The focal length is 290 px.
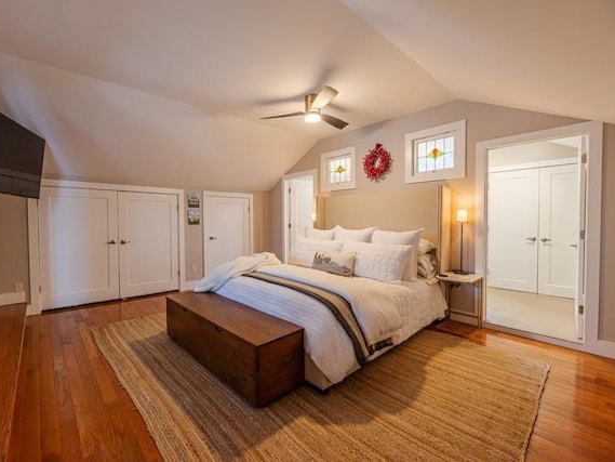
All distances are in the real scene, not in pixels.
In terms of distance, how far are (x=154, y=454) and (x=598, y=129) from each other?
4.25 m

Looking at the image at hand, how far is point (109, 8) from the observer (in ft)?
6.56

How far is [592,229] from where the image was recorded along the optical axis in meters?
2.82

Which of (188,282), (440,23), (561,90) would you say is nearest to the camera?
(440,23)

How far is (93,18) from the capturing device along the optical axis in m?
2.10

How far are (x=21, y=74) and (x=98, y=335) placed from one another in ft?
8.84

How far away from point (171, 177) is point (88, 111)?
5.30ft

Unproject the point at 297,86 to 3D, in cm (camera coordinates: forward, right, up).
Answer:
(311, -11, 154)

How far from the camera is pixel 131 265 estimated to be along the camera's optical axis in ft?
15.1

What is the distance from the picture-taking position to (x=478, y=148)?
3501mm

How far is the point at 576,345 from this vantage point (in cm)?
294

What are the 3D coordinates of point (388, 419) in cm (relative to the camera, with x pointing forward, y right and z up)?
(186, 50, -118)

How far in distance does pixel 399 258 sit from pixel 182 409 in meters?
2.33

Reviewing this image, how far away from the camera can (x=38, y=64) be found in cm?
267

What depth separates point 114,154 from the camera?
3.94 meters

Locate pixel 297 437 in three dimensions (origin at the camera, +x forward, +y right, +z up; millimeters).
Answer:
(1679, -60, -1188)

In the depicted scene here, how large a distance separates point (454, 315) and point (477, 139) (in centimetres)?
214

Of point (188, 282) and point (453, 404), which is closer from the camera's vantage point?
point (453, 404)

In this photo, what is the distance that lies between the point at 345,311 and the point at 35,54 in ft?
11.5

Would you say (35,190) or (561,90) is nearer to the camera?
(561,90)

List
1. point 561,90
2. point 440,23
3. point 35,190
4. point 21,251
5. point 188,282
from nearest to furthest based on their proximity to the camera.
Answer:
point 440,23
point 561,90
point 35,190
point 21,251
point 188,282

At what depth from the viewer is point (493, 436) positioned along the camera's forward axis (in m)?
1.74

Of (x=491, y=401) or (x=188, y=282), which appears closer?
(x=491, y=401)
